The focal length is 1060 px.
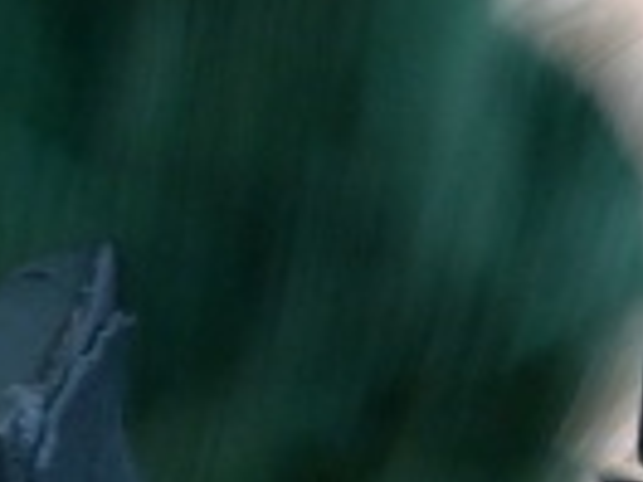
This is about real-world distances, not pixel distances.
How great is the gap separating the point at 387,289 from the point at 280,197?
0.014m

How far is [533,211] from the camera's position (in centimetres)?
10.7

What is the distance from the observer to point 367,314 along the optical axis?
0.107 meters

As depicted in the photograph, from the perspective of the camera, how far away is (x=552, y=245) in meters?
0.107

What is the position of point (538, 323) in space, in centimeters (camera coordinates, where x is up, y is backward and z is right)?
(-0.8, -10.7, 2.2)

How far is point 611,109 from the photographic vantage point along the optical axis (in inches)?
4.48

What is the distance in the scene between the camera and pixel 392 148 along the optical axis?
0.336 feet

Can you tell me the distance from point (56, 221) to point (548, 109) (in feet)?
0.178

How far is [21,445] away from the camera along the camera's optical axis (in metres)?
0.070

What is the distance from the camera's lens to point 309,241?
107mm

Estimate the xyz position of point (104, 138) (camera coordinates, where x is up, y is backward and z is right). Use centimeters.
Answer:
(1.1, -11.3, -2.3)

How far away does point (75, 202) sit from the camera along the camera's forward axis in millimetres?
116

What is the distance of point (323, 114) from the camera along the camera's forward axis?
0.103m

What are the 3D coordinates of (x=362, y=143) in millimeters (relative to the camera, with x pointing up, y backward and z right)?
(9, -103, 4)

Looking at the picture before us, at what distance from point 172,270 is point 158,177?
0.034ft
